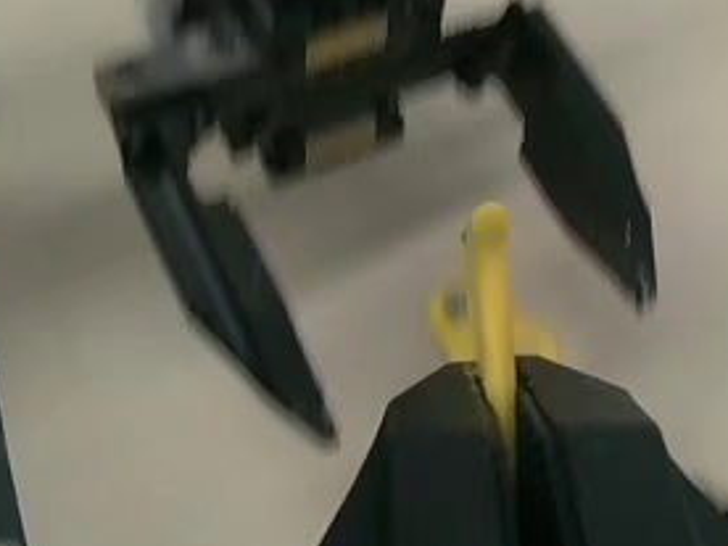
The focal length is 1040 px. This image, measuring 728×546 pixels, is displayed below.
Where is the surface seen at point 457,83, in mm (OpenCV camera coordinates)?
(22, -45, 248)

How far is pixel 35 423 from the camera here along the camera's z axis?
0.984 feet

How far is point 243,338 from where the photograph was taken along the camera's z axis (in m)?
0.195

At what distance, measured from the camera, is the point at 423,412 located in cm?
7.8

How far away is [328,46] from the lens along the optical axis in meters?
0.214

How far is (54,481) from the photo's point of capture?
0.285 metres

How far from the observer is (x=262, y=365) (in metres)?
0.194

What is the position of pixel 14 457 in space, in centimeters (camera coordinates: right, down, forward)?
(-9.8, 5.2, 29.4)

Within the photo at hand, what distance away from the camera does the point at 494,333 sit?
89 millimetres

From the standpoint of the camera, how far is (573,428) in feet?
0.243

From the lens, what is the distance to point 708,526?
0.225 feet

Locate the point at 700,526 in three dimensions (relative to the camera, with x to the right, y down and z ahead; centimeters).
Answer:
(2.2, 1.7, 6.8)
